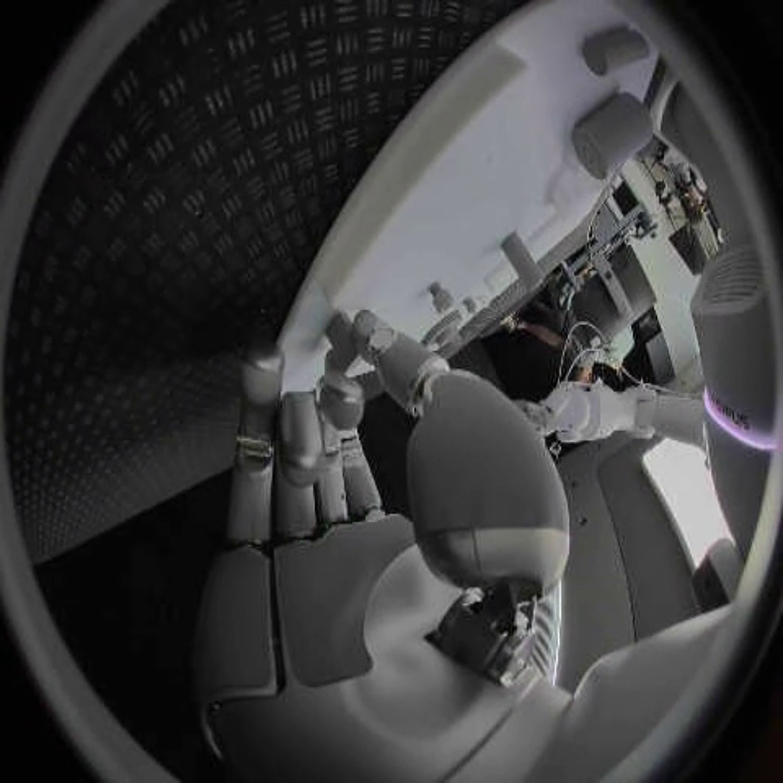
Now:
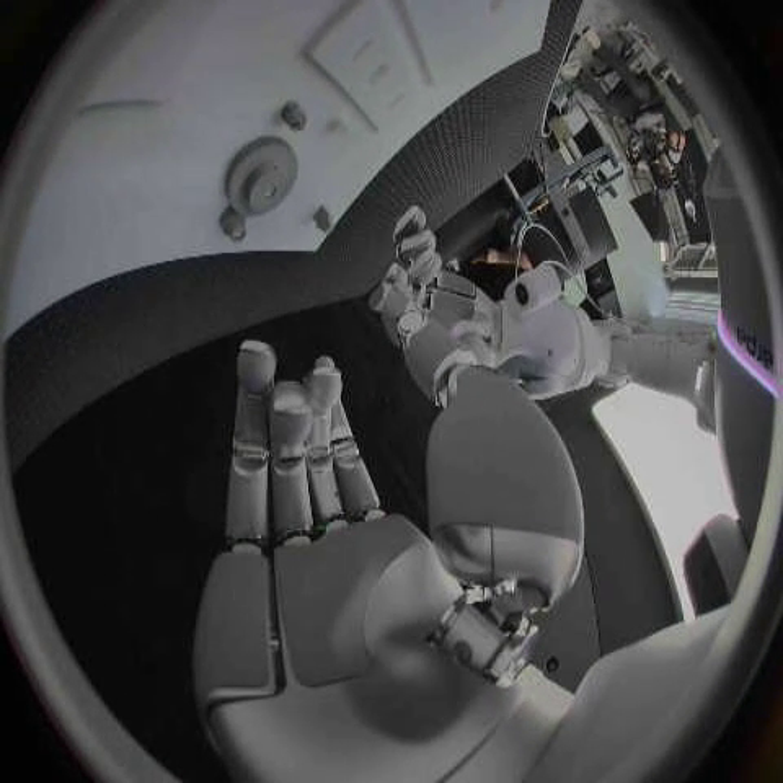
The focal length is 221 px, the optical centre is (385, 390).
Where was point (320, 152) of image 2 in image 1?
[466, 309]
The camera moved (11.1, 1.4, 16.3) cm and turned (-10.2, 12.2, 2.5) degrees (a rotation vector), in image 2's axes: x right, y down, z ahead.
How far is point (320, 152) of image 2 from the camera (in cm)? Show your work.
Same point in image 1: (466, 309)
Lens distortion: too large to triangulate
Depth by eye ≈ 15.2 cm
